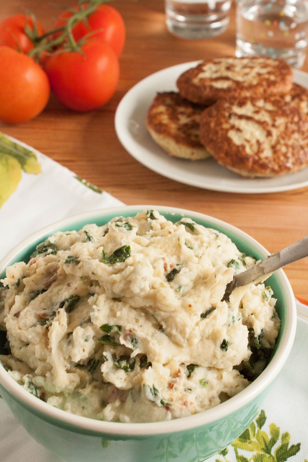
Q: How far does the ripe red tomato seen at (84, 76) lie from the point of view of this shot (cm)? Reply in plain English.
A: In camera coordinates, the ripe red tomato seen at (84, 76) has a depth of 63.6 centimeters.
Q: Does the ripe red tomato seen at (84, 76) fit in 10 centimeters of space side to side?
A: yes
